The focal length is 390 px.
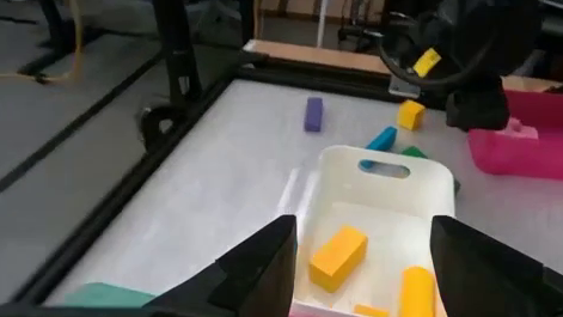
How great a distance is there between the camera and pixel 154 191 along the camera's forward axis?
19.50 inches

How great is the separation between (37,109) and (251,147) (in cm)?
216.6

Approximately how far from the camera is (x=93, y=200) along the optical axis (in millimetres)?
1695

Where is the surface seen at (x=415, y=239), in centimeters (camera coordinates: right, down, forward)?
(14.9, 9.0, 41.6)

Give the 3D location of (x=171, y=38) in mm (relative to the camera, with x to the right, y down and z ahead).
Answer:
(-526, -578, 1938)

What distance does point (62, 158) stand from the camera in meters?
1.92

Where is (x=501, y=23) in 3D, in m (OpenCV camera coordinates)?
(0.160, -0.098, 0.268)

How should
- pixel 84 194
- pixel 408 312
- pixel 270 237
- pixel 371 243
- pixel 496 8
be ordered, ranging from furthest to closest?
pixel 84 194 > pixel 371 243 > pixel 408 312 > pixel 496 8 > pixel 270 237

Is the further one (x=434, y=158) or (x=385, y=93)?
(x=385, y=93)

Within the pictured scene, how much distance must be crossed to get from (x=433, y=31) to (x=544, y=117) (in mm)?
314

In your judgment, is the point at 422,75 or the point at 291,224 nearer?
the point at 291,224

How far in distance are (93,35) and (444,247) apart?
346.0 cm

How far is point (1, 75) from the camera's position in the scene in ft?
8.46

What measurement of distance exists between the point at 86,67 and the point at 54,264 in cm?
259.5

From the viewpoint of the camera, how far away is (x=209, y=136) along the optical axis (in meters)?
0.58

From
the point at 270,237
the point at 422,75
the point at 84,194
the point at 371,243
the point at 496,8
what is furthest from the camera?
the point at 84,194

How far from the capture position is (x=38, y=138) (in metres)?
2.06

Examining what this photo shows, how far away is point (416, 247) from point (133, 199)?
0.34 meters

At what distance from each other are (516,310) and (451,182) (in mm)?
362

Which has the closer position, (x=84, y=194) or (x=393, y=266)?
(x=393, y=266)

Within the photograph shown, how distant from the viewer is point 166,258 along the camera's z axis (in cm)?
41.6

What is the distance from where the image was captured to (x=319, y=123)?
1.925 feet

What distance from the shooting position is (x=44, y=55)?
2.79 metres
